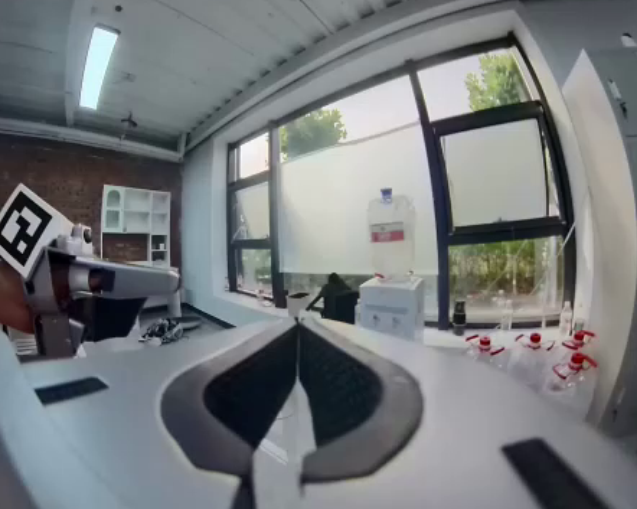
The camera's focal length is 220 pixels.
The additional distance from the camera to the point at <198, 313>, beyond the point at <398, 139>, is 1.39 meters.
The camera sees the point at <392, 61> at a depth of 1.44 meters.
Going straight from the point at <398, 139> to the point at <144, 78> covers 2.78 meters.
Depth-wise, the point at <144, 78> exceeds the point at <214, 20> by 0.42 meters.
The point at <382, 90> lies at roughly 1.68 meters from the camera.
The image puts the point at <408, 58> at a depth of 1.39 meters.
